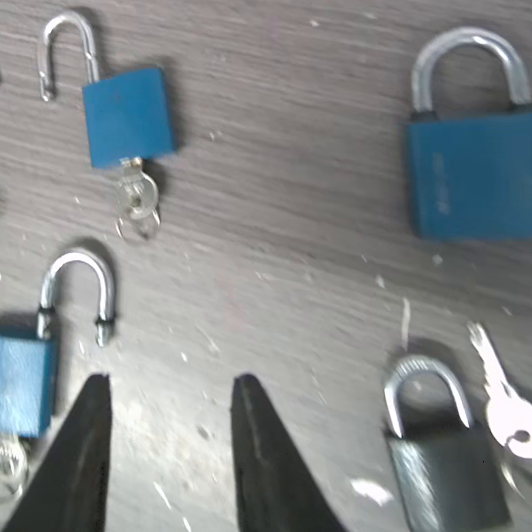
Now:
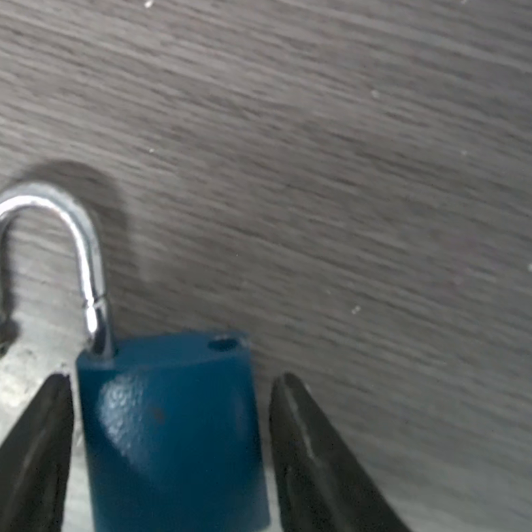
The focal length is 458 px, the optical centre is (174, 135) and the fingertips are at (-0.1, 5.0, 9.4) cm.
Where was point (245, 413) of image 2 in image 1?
[163, 96]
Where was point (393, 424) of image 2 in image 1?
[245, 114]
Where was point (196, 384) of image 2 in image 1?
[137, 82]
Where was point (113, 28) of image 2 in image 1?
out of view
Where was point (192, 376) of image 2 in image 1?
[135, 79]
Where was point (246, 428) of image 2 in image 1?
[157, 101]
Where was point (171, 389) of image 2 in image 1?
[125, 86]
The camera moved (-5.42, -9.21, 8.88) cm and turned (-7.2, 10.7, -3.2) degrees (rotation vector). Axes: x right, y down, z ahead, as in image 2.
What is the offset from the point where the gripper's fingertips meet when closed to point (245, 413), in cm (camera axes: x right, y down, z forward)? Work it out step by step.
Same point in image 1: (163, 96)
Lens distortion: small
With the camera's turn undone = (163, 96) rotated by (7.2, -10.7, 3.2) degrees = (79, 32)
Disparity in y = 32 - 413 = -381 px
Pixels from centre = 32 - 135 = -103 px
Depth = (focal length * move down - pixels from centre * move ahead) / disparity = (458 * (-9.21) - (-103) * 8.88) / (-381) = (-4218.18 - (-914.64)) / (-381) = -3303.54 / (-381) = 8.7 cm
Right of the camera: about 1.4 cm
Down from the camera: about 4.9 cm
Offset = (right, down, depth) - fingertips = (1.4, 4.9, 8.7) - (-0.1, 5.0, 9.4) = (1.5, -0.1, -0.7) cm
Between the fingers? yes
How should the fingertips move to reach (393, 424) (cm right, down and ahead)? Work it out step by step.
Same point in image 1: (245, 114)
Lens distortion: small
With the camera's turn undone = (245, 114) rotated by (7.2, -10.7, 3.2) degrees = (162, 58)
Disparity in y = 58 - 424 = -366 px
Pixels from centre = 58 - 135 = -77 px
Depth = (focal length * move down - pixels from centre * move ahead) / disparity = (458 * (-9.21) - (-77) * 8.88) / (-366) = (-4218.18 - (-683.76)) / (-366) = -3534.42 / (-366) = 9.7 cm
Right of the camera: about 4.7 cm
Down from the camera: about 5.7 cm
Offset = (right, down, depth) - fingertips = (4.7, 5.7, 9.7) - (-0.1, 5.0, 9.4) = (4.8, 0.7, 0.3) cm
Between the fingers? maybe
